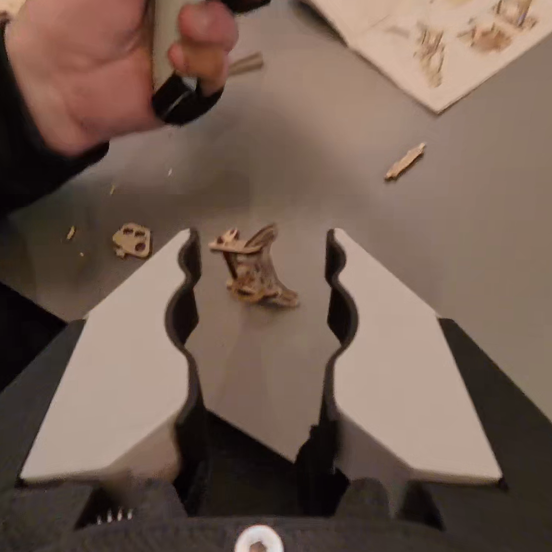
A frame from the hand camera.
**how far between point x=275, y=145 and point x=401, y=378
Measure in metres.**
0.235m.

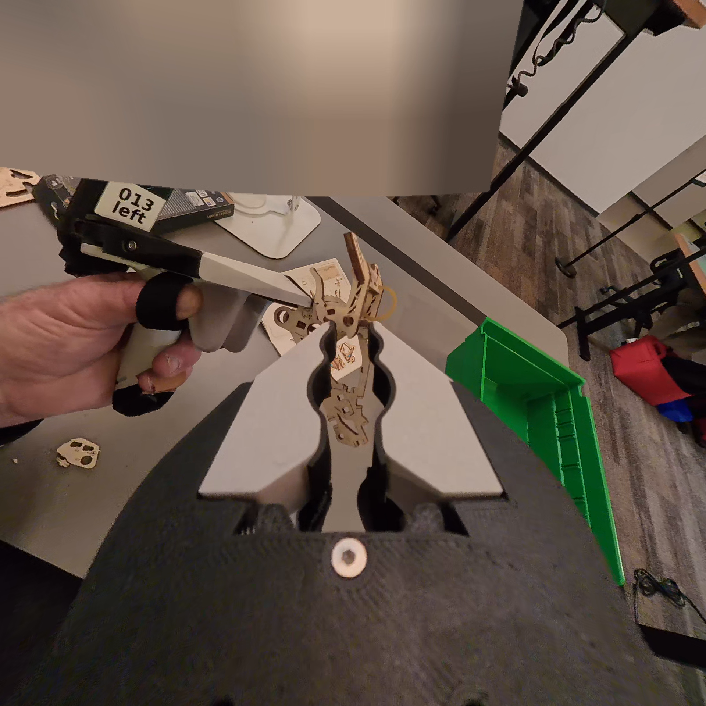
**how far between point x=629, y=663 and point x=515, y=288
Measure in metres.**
2.501m.

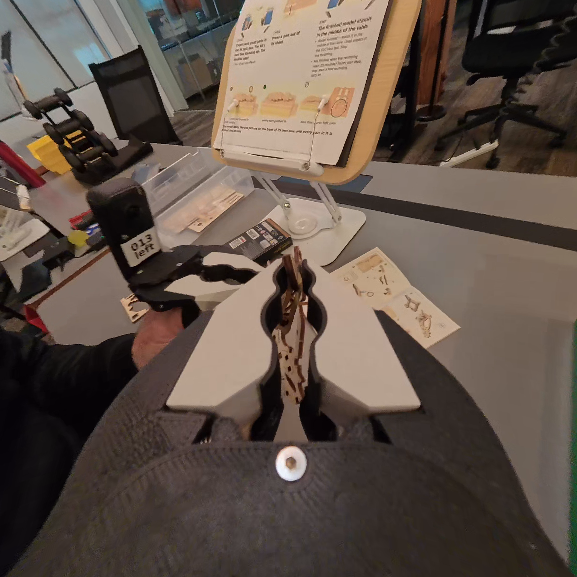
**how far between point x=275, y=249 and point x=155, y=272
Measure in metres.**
0.276m.

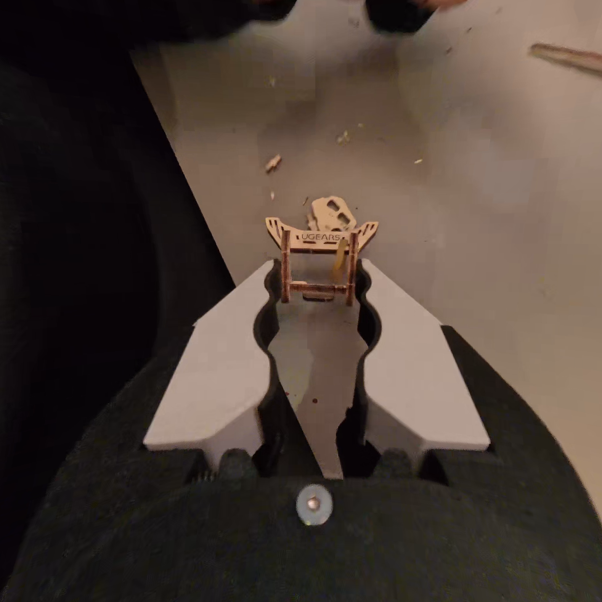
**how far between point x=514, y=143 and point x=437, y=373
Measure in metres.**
0.155m.

